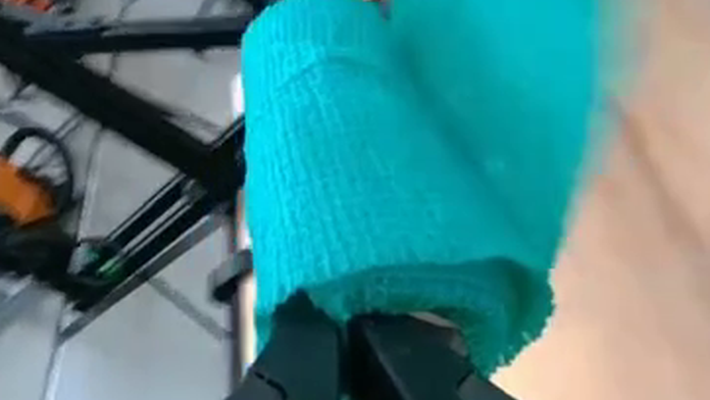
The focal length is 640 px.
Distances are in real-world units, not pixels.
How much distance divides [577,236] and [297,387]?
1.015ft

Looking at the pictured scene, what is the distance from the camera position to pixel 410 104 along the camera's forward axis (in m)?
0.129

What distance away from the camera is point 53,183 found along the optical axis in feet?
9.896

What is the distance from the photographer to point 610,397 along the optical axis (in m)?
0.301

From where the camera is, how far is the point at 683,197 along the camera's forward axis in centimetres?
32.4

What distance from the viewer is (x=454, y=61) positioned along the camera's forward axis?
140 mm

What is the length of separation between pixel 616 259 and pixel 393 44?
9.09 inches

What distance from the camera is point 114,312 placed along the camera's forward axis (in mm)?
2324

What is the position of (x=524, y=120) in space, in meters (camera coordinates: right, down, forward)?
(0.034, -0.016, 0.134)

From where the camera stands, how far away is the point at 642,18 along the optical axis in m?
0.391

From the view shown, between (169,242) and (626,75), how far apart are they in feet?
1.524

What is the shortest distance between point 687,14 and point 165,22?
1.165 feet

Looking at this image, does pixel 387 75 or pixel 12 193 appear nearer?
pixel 387 75

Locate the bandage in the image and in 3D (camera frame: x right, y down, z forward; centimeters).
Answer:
[412,155], at (1.0, -0.8, 11.5)

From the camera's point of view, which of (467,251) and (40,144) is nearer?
(467,251)

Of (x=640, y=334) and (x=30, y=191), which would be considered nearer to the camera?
(x=640, y=334)

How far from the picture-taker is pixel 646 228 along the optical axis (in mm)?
328

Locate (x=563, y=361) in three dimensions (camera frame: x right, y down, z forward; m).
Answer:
(0.101, 0.080, 0.323)
